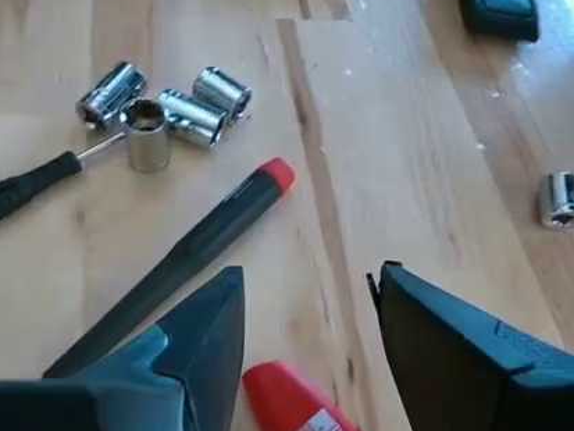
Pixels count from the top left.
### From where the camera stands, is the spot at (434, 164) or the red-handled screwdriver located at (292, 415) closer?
The red-handled screwdriver located at (292, 415).

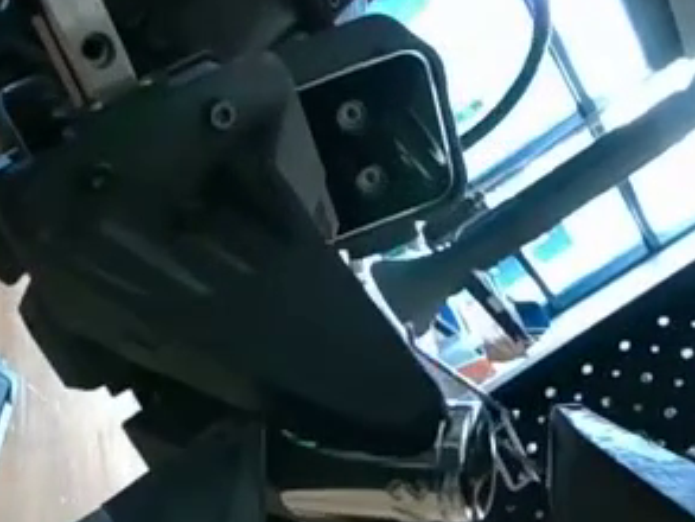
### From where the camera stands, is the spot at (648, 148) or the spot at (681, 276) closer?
The spot at (681, 276).

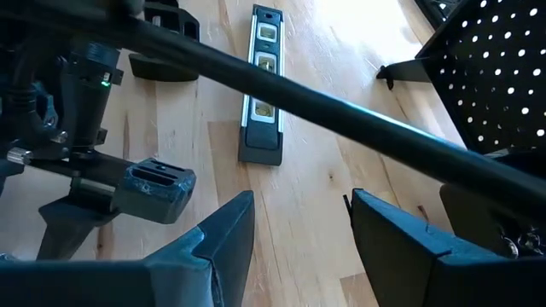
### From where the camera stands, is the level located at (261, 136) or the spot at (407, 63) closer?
The level located at (261, 136).

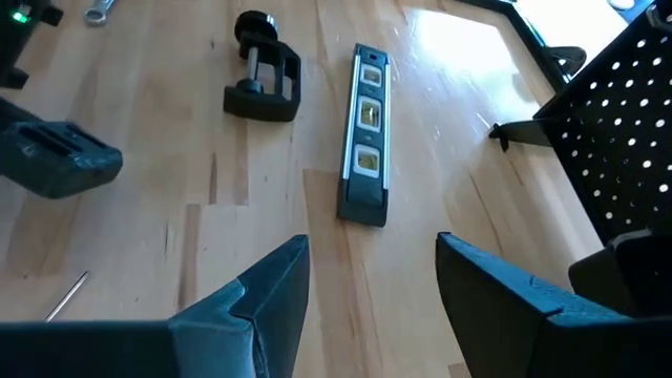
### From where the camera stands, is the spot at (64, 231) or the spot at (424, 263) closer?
The spot at (64, 231).

